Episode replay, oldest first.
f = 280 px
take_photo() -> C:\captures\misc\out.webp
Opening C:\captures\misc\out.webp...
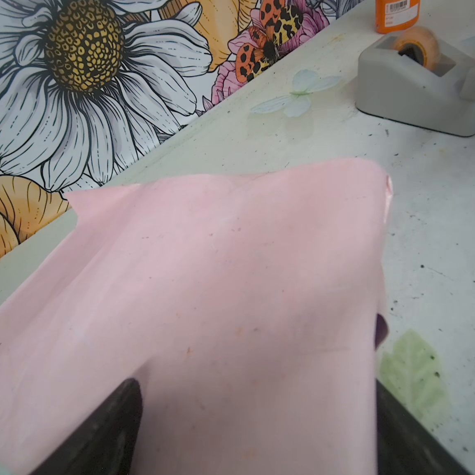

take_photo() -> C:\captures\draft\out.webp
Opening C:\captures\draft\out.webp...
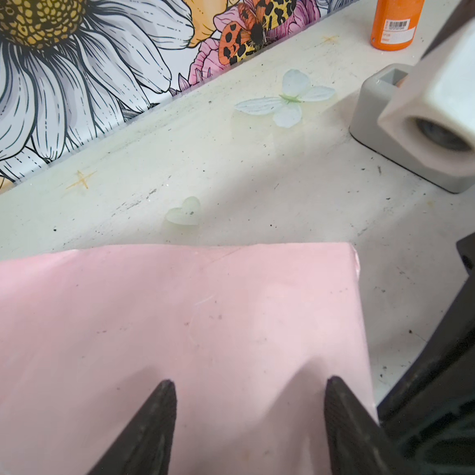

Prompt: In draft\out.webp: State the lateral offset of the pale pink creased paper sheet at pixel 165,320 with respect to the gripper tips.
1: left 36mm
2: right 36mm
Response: 1

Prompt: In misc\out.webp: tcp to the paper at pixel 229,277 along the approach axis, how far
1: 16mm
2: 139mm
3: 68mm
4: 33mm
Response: 4

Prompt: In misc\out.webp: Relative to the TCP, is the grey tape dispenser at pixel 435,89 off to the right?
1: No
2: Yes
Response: 2

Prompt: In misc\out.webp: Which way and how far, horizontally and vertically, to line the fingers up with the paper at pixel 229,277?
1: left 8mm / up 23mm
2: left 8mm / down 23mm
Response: 1

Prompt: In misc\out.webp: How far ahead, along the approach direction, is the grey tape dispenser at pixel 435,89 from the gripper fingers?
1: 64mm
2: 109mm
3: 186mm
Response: 3

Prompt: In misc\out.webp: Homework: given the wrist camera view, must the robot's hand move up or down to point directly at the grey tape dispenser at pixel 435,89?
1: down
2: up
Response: 2

